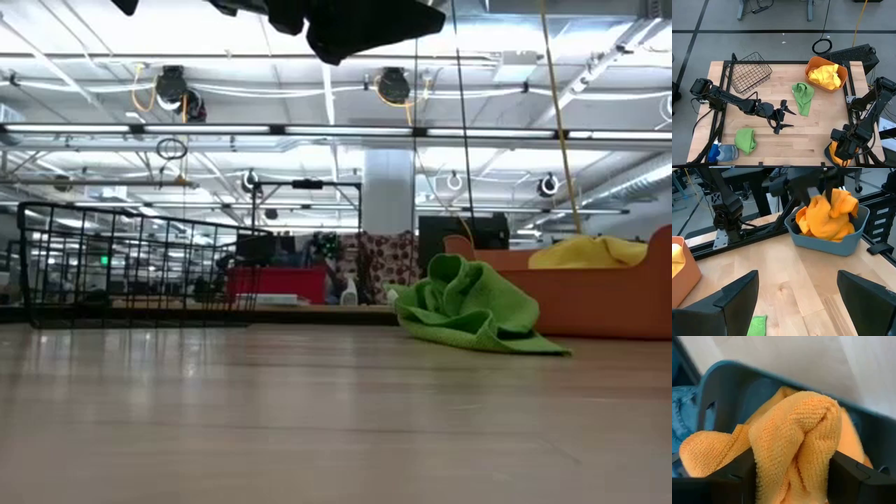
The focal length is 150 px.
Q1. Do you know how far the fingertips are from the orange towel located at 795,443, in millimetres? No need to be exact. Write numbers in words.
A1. thirty-three millimetres

